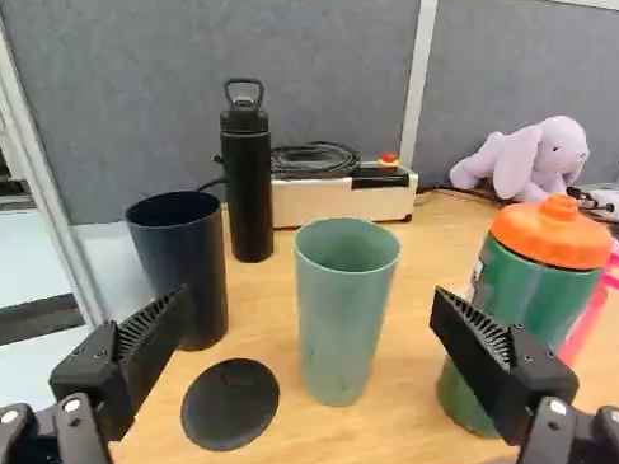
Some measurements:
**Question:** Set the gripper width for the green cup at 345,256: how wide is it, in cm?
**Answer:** approximately 7.0 centimeters

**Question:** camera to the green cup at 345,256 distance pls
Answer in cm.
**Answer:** approximately 29.9 centimeters

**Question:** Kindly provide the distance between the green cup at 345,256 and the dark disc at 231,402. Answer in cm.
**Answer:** approximately 18.0 centimeters

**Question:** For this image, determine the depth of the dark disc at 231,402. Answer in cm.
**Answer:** approximately 29.5 centimeters

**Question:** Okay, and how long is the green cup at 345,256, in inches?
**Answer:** approximately 6.8 inches

